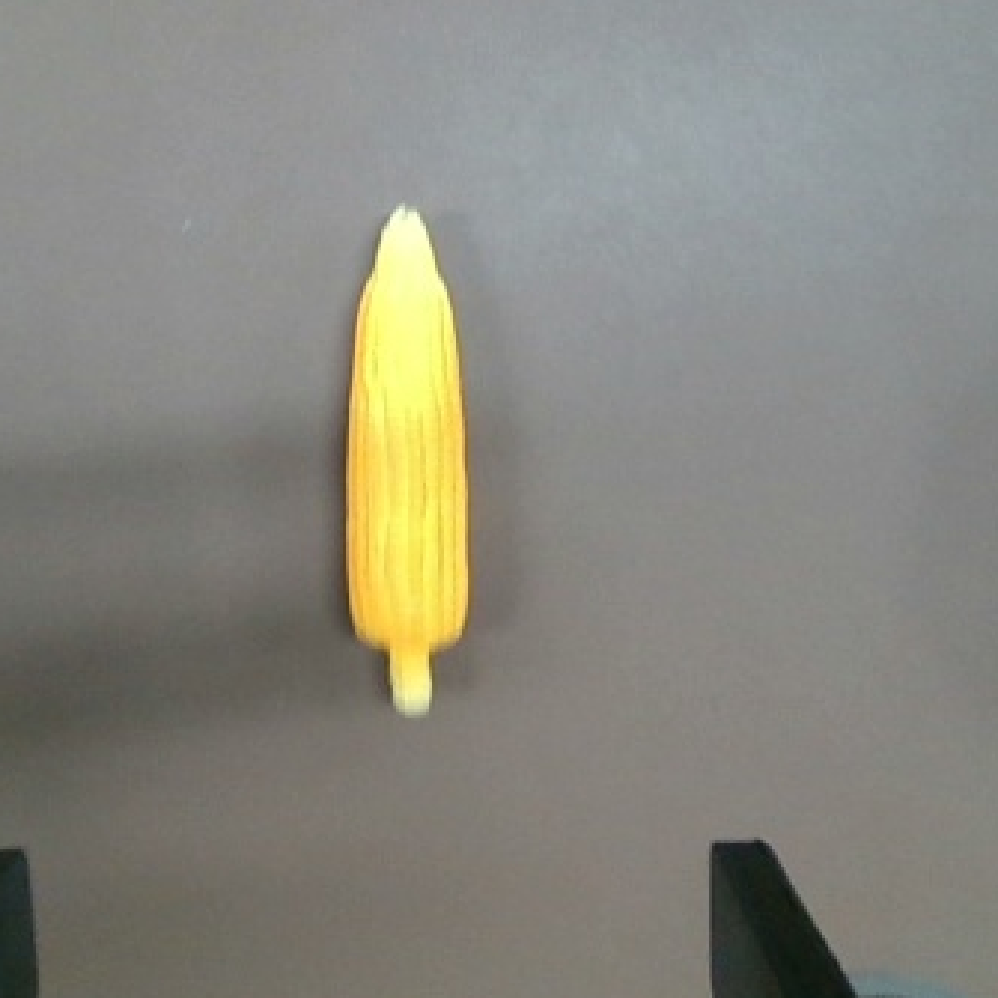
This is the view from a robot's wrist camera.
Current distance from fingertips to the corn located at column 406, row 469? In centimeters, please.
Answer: 30.3
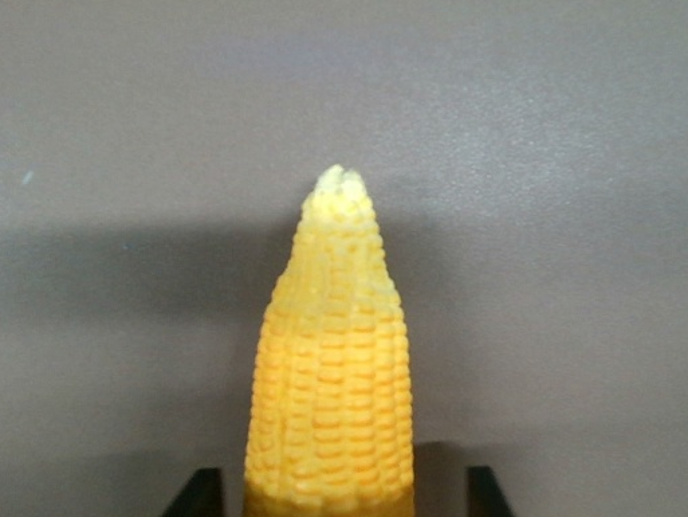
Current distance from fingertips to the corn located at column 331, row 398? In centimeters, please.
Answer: 5.2
